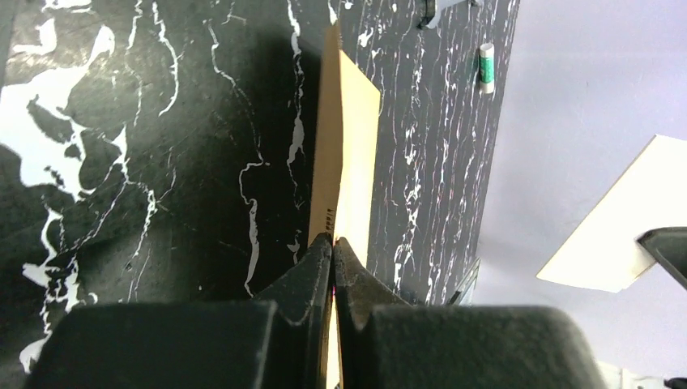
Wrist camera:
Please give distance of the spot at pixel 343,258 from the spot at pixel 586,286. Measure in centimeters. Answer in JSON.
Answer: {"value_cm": 28.0}
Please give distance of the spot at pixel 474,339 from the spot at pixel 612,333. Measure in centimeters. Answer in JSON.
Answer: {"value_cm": 102.4}
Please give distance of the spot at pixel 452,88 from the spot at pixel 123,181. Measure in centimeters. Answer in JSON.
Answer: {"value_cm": 41.9}
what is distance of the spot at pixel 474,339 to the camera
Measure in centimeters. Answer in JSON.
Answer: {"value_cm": 3.1}
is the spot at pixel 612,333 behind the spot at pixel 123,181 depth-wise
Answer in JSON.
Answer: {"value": true}
